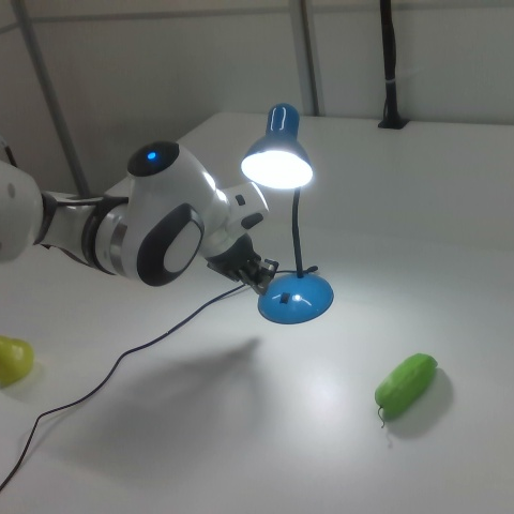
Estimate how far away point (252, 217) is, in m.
0.922
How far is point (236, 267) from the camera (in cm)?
97.5
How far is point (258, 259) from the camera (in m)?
1.004
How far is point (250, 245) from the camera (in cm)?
98.1
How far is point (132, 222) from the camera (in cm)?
80.6
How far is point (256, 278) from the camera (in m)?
1.057
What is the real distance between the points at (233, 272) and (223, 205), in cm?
16.1
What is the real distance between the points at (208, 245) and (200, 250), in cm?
1.6
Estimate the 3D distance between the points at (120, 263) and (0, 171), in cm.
22.8
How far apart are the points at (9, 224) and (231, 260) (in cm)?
39.0
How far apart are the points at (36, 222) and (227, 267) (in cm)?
36.5
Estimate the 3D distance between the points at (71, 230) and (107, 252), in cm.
5.8
